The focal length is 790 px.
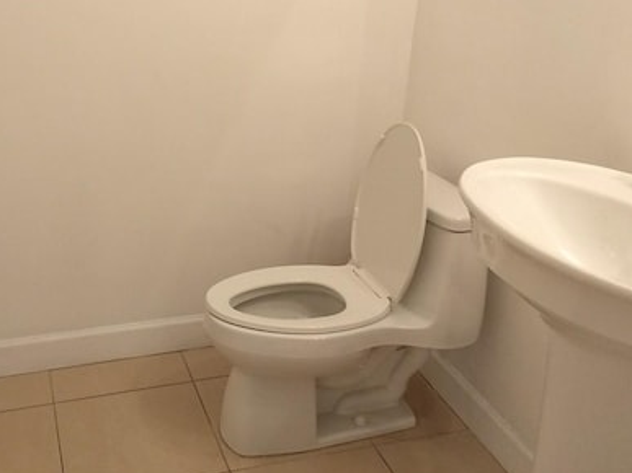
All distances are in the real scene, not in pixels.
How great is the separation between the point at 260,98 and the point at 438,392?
100cm

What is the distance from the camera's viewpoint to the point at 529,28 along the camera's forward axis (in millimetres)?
1830

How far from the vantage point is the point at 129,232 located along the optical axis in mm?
2241

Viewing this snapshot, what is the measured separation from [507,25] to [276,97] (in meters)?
0.66

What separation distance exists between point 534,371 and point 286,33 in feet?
3.58

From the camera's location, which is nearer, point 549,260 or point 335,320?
point 549,260

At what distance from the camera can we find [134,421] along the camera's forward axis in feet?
6.98

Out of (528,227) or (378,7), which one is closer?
(528,227)

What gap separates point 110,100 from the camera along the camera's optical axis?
2068 mm

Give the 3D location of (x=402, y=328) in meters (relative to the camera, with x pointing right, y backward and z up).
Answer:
(0.21, -1.97, -0.23)

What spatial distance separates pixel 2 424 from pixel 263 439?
2.32ft

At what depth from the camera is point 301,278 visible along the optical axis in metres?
2.12

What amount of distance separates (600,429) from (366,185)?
996 mm

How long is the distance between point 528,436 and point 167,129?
4.02 feet

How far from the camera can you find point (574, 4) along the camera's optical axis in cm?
169

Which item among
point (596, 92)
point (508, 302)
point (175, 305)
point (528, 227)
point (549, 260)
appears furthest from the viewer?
point (175, 305)

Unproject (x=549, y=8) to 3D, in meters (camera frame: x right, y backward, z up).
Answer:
(0.51, -1.76, 0.50)

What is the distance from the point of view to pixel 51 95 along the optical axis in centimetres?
200

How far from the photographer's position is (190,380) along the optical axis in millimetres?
2316

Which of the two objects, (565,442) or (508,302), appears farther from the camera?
(508,302)

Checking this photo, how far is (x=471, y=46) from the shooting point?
205 cm

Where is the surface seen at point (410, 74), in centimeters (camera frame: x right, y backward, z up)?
(28, -235, 48)

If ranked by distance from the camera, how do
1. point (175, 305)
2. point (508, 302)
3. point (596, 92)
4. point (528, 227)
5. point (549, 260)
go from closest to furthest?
point (549, 260)
point (528, 227)
point (596, 92)
point (508, 302)
point (175, 305)
